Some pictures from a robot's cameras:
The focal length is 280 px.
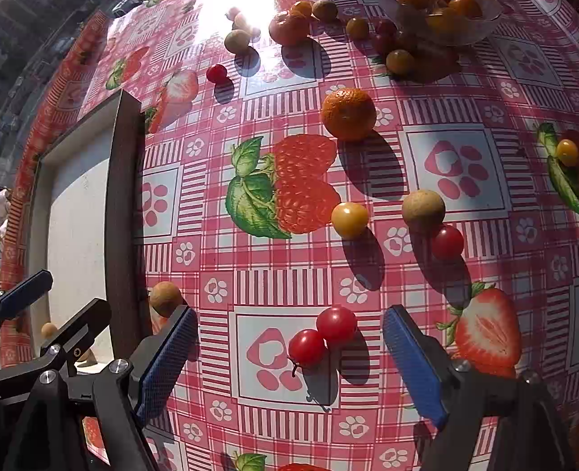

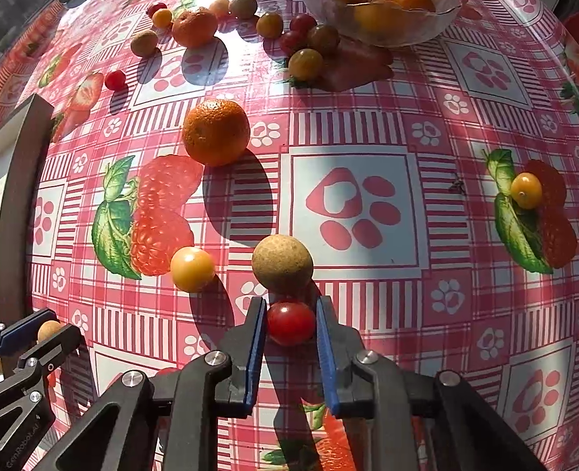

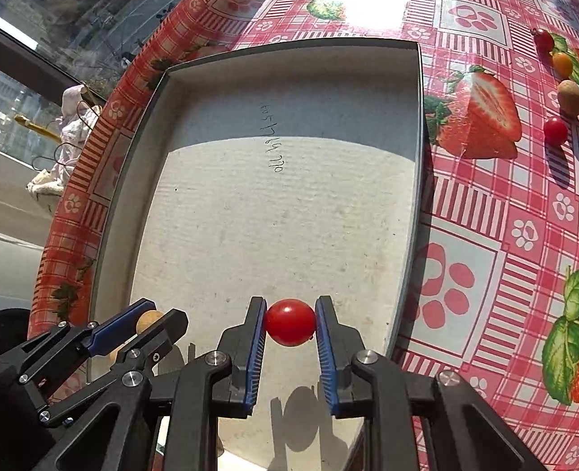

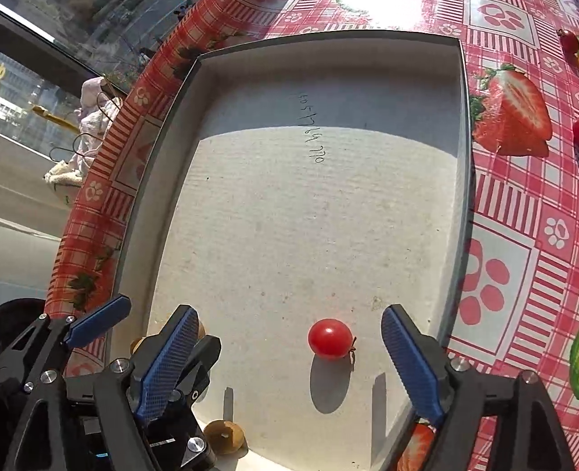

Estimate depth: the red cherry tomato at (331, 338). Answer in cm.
12.7

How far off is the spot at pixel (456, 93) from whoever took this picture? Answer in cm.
13.7

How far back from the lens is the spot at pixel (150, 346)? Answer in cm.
8.2

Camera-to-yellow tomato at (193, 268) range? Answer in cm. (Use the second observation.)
12.2

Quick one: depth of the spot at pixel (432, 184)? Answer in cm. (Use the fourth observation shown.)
13.8

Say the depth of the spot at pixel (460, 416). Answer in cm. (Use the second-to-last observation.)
4.9

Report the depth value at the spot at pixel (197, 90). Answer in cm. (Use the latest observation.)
21.0

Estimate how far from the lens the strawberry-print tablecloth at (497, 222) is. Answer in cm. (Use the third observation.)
12.6

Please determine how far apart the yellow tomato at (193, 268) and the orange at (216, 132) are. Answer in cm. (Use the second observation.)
6.7

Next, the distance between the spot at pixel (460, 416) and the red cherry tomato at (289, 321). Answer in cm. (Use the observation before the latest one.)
7.4

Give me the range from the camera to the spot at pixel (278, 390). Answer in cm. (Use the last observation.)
14.8

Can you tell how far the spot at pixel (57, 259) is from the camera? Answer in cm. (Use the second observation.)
15.6

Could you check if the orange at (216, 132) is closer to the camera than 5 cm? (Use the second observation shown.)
no

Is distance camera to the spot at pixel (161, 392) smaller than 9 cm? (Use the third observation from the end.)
yes

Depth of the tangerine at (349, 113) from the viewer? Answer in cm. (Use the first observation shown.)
16.1

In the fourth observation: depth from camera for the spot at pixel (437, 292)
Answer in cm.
12.6

